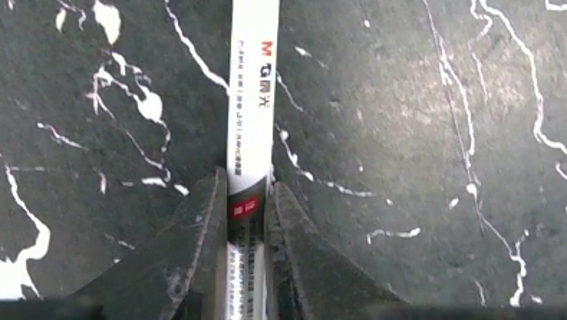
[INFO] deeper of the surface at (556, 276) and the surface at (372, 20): the surface at (556, 276)
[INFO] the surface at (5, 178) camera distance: 15.1 cm
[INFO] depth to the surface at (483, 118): 14.7 cm
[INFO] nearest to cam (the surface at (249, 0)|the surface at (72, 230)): the surface at (249, 0)
